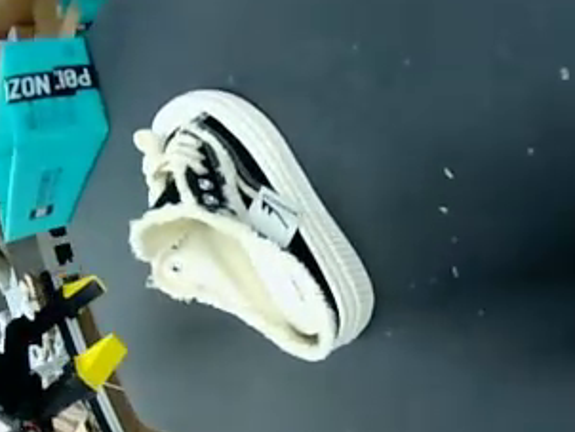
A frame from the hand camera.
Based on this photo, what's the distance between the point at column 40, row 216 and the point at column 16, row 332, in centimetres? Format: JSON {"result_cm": 47.4}
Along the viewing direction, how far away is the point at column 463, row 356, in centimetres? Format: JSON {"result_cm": 23.6}
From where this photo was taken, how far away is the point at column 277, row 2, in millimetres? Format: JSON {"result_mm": 303}
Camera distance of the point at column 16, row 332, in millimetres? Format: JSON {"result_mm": 278}
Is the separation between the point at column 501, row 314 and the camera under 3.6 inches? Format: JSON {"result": false}
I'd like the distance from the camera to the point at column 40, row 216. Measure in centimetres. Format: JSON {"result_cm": 67.4}
